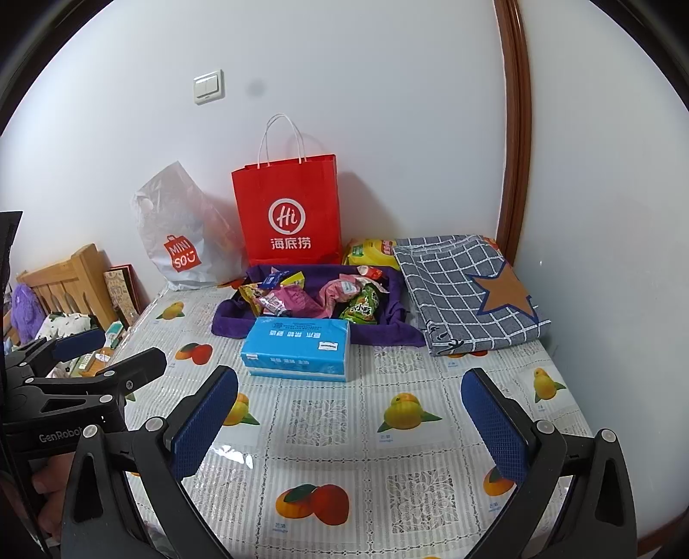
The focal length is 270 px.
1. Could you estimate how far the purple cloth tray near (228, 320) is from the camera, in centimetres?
44.9 cm
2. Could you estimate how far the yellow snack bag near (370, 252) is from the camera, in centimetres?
63.0 cm
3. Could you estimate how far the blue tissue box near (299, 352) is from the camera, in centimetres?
35.5 cm
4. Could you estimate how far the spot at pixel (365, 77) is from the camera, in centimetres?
47.5 cm
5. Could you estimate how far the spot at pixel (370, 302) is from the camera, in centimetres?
46.9 cm
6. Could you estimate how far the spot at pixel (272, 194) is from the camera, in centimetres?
52.1 cm
